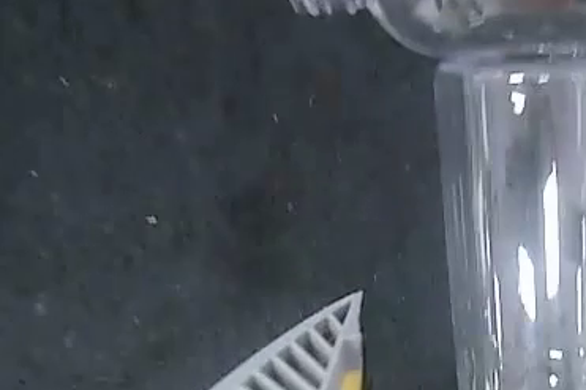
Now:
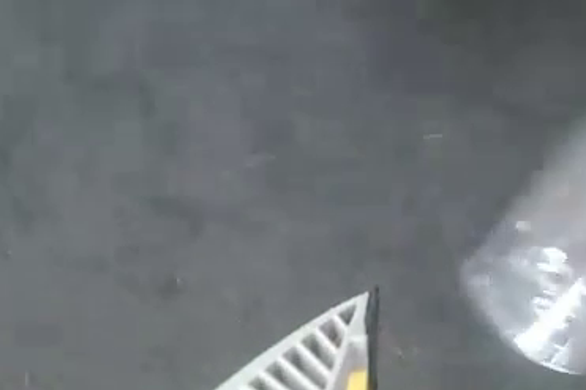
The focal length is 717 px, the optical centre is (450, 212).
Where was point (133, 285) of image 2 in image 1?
out of view
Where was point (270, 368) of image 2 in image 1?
on the gripper
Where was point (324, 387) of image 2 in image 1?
on the gripper
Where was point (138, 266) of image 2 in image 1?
out of view
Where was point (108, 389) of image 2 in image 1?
out of view
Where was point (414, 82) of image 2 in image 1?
out of view
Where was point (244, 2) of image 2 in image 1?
out of view
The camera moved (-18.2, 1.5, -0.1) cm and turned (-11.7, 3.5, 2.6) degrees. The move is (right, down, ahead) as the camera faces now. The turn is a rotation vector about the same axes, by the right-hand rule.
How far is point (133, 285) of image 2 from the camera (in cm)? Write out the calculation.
Match in image 1: out of view, so can't triangulate
Depth ≈ 18.8 cm
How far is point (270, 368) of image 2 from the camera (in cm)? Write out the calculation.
Match in image 1: it moves with the camera, so can't triangulate
Depth ≈ 10.8 cm
